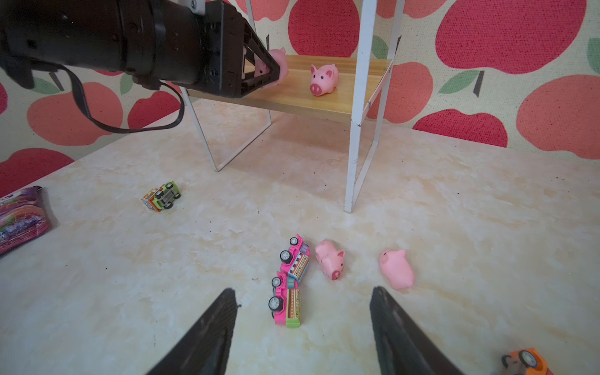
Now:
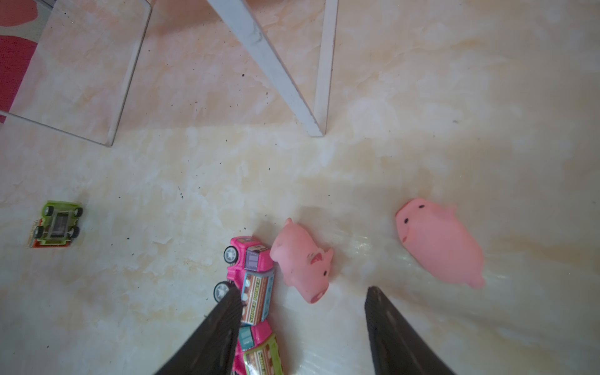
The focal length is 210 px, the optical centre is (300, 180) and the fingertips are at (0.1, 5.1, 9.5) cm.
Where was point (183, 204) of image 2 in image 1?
[258, 216]
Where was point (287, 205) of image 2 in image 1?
[323, 237]
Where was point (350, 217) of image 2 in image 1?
[356, 253]
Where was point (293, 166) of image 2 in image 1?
[331, 221]
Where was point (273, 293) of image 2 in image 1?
[305, 275]
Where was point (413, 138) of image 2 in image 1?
[393, 229]
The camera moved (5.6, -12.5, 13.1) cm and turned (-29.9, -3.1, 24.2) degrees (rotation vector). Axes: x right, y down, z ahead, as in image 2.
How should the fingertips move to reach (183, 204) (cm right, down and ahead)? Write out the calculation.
Same point in image 1: (258, 216)
Lens distortion: small
With the camera's turn undone = (258, 216) rotated by (29.9, 3.1, -24.2) degrees = (264, 119)
Disparity in y = 119 − 204 = -85 px
Pixels from centre = 119 − 180 = -61 px
Depth = (focal length × move down − pixels from centre × move ahead) ÷ disparity = (210 × (-12.5) − (-61) × 13.1) ÷ (-85) = (-2625 − (-799.1)) ÷ (-85) = -1825.9 ÷ (-85) = 21.5 cm
Right of the camera ≈ -12.1 cm
Down from the camera ≈ 2.2 cm
Offset = (right, down, depth) − fingertips = (-12.1, 2.2, 21.5) − (0.1, 5.1, 9.5) = (-12.2, -2.9, 12.0) cm
If I closed now, would that point be between the fingertips? no
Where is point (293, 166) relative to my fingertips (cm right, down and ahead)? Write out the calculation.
Same point in image 1: (331, 221)
Lens distortion: small, but non-square pixels can throw off triangulation
Estimated depth ≈ 17.8 cm
Right of the camera = (x − centre x) × depth ÷ focal length = (293 − 300) × 17.8 ÷ 210 = -0.6 cm
Down from the camera = (y − centre y) × depth ÷ focal length = (166 − 180) × 17.8 ÷ 210 = -1.2 cm
Offset = (right, down, depth) − fingertips = (-0.6, -1.2, 17.8) − (0.1, 5.1, 9.5) = (-0.7, -6.3, 8.3) cm
If I closed now, would that point be between the fingertips? no
